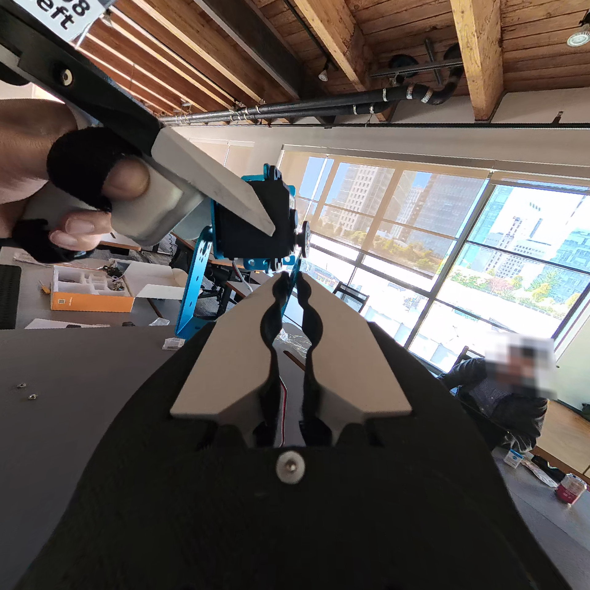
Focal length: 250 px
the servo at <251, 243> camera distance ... 13.6 centimetres
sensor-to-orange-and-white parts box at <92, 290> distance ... 116.1 centimetres
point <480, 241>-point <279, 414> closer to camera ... Point <279, 414>
